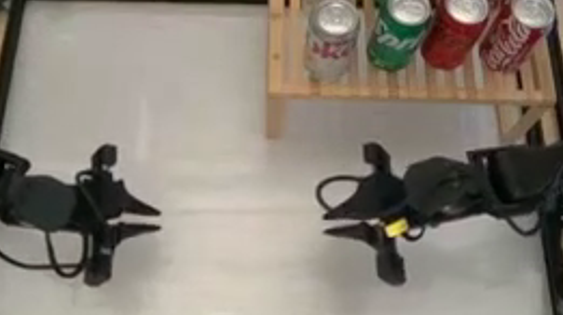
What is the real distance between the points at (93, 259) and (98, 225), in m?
0.043
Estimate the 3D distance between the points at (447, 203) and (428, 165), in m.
0.048
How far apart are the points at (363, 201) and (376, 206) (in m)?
0.020
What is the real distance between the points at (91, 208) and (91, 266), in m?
0.078
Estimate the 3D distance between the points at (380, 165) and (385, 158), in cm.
1.6
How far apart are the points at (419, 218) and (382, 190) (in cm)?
6.9
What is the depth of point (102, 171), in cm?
85.1
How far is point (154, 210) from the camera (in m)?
0.944
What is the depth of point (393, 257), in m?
0.835
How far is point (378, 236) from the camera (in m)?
0.873
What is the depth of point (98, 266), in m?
0.855
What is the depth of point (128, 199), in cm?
91.9
